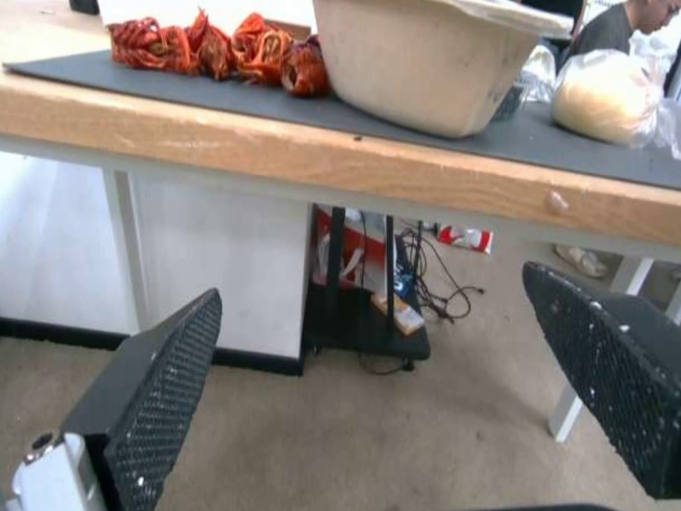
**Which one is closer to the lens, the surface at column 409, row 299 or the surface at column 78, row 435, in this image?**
surface at column 78, row 435

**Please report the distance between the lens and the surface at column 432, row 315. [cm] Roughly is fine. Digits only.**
144

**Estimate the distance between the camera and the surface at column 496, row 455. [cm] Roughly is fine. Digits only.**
100

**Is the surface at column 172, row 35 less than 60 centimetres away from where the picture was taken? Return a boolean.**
true

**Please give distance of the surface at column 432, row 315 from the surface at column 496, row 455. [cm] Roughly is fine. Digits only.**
50

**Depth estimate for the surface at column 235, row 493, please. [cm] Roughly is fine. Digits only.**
82

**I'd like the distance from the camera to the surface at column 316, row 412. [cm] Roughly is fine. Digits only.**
102

